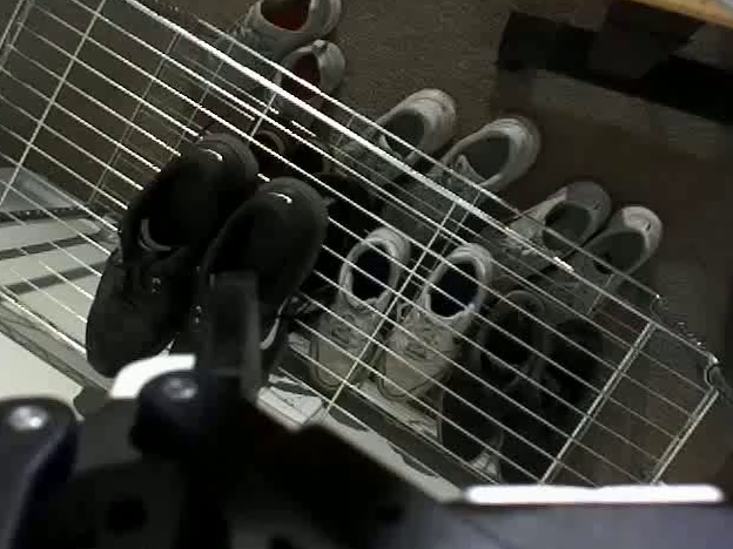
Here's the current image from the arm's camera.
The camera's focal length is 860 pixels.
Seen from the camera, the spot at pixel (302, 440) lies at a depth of 0.1 m.
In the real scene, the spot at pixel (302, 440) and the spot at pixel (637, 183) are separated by 1.4 m, point to point.
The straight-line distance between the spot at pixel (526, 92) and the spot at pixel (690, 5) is 1.0 m.
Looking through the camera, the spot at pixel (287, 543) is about 0.1 m away.
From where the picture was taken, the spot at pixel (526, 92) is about 1.4 m away.
